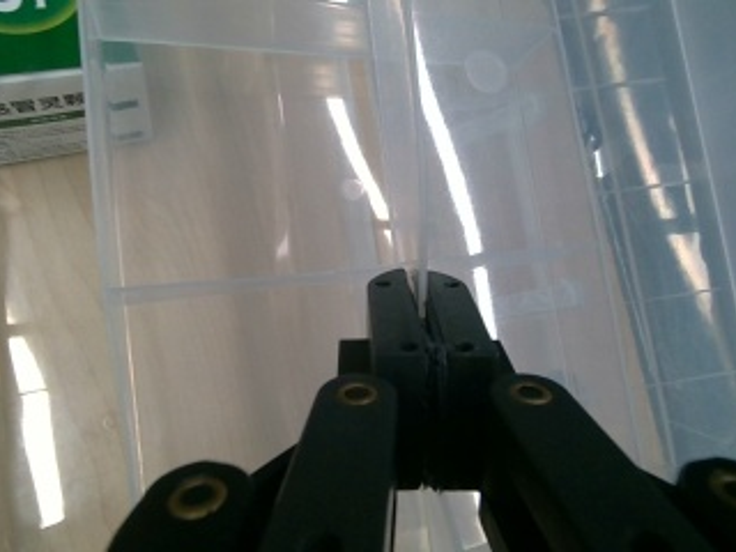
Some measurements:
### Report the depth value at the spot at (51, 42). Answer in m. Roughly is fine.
0.19

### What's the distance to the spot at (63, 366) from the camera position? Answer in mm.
246

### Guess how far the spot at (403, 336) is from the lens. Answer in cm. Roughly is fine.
8

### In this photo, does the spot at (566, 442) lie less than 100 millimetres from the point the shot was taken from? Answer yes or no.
Yes.

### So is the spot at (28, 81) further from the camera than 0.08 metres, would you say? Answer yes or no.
Yes.

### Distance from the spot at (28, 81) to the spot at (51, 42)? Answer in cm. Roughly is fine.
2

